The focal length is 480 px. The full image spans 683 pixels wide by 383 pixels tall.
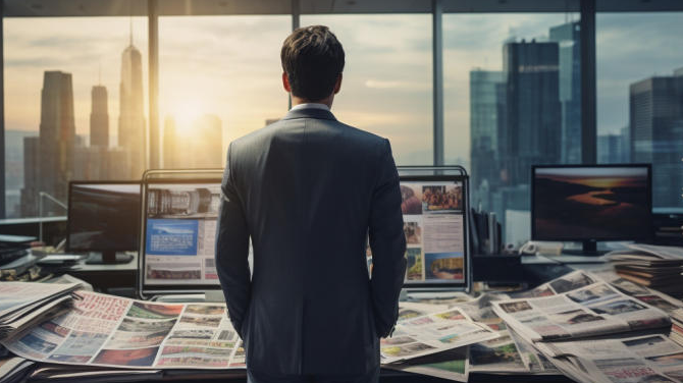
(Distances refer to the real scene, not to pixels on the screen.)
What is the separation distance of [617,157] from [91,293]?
444cm

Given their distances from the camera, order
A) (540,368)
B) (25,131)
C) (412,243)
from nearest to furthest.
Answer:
(540,368), (412,243), (25,131)

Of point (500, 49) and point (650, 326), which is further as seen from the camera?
point (500, 49)

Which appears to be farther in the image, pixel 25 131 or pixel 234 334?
pixel 25 131

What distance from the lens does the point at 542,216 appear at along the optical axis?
2.53m

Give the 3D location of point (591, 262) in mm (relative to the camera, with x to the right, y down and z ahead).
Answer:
(1232, 347, 2483)

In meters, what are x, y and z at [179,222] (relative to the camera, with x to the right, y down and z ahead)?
(-0.57, 0.11, 1.67)

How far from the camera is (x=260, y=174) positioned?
1.05 m

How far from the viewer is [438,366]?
1296mm

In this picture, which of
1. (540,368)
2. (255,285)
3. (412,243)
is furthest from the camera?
(412,243)

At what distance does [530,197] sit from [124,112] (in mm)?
3443

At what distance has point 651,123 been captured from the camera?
4.55 metres

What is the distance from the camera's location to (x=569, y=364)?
4.34ft

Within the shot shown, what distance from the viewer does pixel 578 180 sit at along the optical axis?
2510mm

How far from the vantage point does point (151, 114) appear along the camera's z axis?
419cm

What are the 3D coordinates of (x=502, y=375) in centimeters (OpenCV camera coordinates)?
(41, 47, 128)

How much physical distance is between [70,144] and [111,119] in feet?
1.39

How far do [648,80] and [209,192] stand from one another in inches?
173

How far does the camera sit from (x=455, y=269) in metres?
1.73

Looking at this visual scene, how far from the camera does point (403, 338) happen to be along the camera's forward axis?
1.41 m

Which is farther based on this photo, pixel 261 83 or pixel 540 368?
pixel 261 83

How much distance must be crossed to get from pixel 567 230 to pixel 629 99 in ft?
8.72

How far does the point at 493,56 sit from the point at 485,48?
0.36 ft
